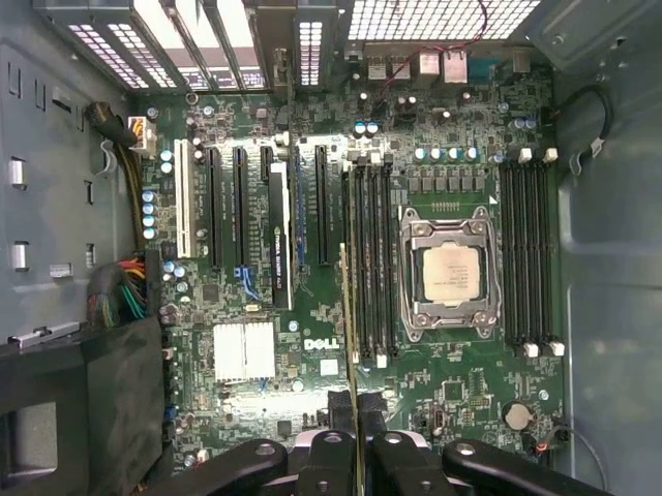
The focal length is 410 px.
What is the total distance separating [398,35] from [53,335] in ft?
0.893

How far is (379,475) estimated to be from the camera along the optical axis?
109 mm

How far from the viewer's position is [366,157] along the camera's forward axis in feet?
0.996

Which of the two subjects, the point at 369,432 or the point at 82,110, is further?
the point at 82,110

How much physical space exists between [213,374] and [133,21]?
236 millimetres

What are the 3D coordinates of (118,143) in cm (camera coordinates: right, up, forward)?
(-14.2, 7.4, 27.2)

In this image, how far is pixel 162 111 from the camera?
0.308m

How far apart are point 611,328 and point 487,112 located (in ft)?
0.594

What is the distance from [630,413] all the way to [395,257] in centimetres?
18.4

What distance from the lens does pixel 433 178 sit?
317mm

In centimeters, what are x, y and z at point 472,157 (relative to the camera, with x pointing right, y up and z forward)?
(10.8, 7.3, 31.3)

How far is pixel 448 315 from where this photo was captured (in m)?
0.312

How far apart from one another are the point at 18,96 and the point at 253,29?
0.120 metres

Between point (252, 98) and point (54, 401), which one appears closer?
point (54, 401)

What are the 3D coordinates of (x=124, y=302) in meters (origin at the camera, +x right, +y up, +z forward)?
(-0.135, -0.032, 0.266)

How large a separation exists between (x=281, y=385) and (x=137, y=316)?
0.383ft

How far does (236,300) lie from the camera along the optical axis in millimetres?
311

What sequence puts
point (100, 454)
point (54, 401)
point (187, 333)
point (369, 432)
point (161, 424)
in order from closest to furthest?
point (369, 432) < point (54, 401) < point (100, 454) < point (161, 424) < point (187, 333)

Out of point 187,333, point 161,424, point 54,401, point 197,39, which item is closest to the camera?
point 54,401

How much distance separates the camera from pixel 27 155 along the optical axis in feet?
0.636

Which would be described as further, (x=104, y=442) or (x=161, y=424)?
(x=161, y=424)

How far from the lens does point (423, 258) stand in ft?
1.023

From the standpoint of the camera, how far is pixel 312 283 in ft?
1.030
